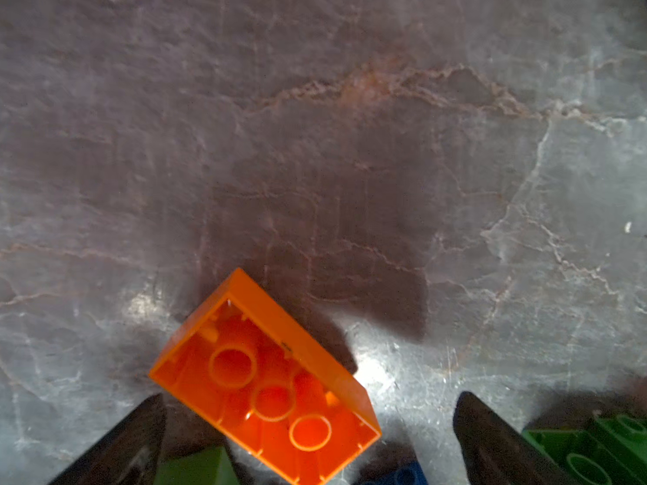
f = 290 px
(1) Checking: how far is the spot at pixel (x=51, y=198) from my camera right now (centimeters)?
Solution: 8.3cm from the camera.
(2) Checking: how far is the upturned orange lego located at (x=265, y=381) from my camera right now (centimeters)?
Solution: 8.6cm from the camera.
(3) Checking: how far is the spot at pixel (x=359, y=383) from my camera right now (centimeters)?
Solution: 11.0cm from the camera.
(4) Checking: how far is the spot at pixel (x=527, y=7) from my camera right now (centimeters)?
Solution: 8.9cm from the camera.
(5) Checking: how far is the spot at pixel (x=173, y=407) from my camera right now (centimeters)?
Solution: 10.6cm from the camera.
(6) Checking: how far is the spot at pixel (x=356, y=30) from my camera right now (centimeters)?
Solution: 8.4cm from the camera.
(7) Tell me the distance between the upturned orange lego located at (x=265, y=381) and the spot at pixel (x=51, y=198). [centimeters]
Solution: My estimate is 8.1cm.
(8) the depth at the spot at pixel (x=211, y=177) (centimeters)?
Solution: Roughly 8.8cm from the viewpoint.
